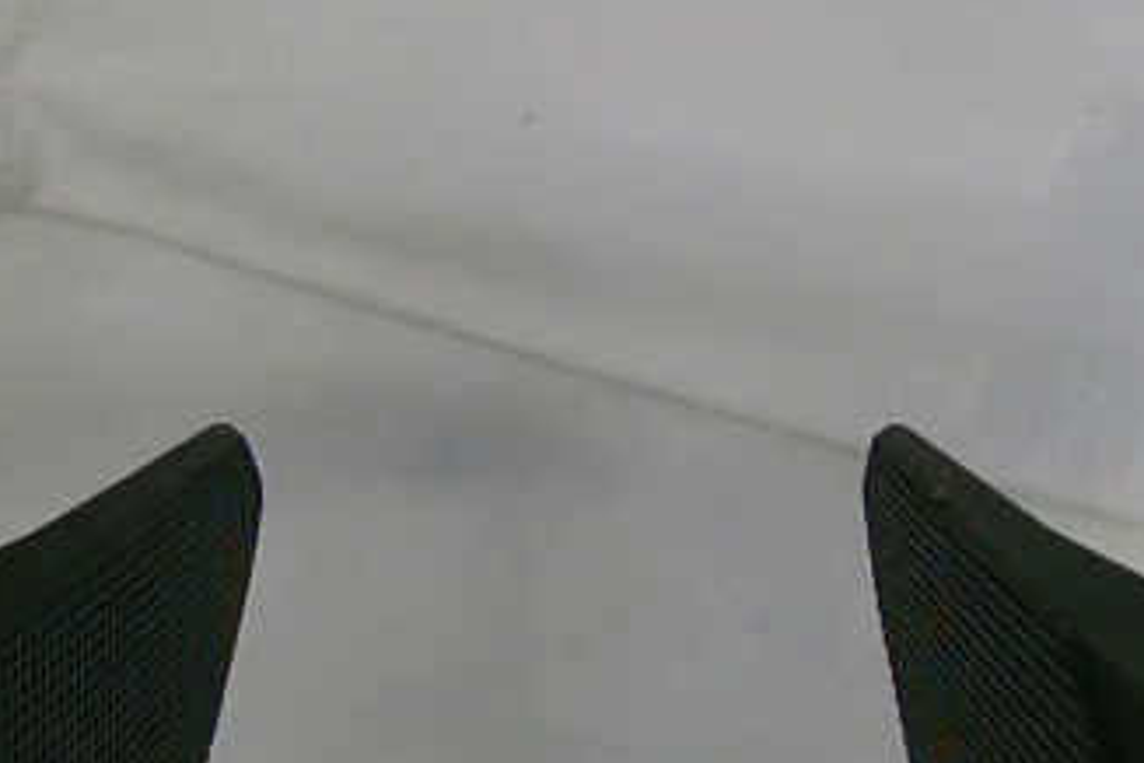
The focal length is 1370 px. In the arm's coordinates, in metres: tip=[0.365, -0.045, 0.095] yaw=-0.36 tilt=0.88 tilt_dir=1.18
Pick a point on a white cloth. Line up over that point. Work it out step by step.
White cloth: pixel (544, 33)
Spot straight below the gripper: (553, 401)
Error right in the picture ≈ -0.001 m
Error up in the picture ≈ 0.059 m
Picture right, in the arm's axes = (cos(yaw), sin(yaw)) = (cos(-0.36), sin(-0.36)) = (0.936, -0.352)
Picture up, in the arm's axes = (-sin(yaw), cos(yaw)) = (0.352, 0.936)
Move = error right * picture right + error up * picture up = -0.001 * (0.936, -0.352) + 0.059 * (0.352, 0.936) = (0.020, 0.056) m
Target = tip + move = (0.365, -0.045) + (0.020, 0.056) = (0.385, 0.011) m
Distance to move = sqrt(0.020^2 + 0.056^2) = 0.059 m
Lined up to begin with (within 0.02 m)? 0.059 >= 0.02, so no
